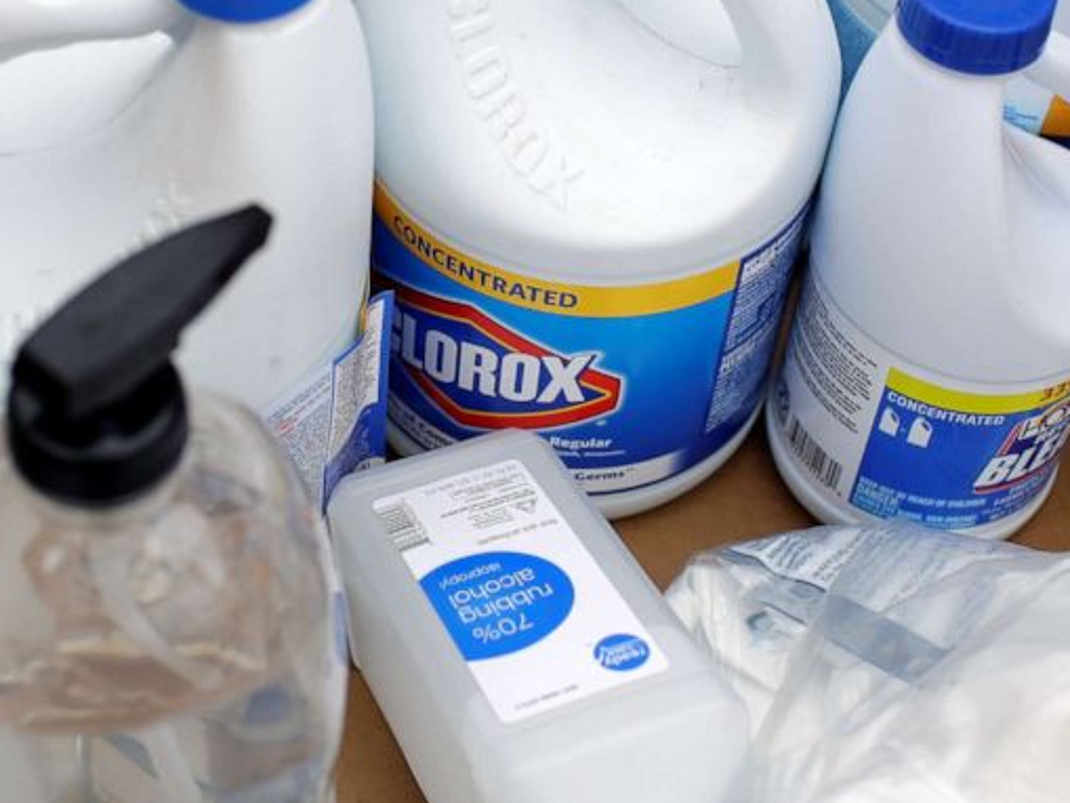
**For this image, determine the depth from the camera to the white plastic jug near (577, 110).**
approx. 97.0 centimeters

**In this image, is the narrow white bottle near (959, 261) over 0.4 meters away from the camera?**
yes

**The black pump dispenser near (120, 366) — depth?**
approx. 69.6 centimeters

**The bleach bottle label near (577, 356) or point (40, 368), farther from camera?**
the bleach bottle label near (577, 356)

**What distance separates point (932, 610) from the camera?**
approx. 100.7 centimeters

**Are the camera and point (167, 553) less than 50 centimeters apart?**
no

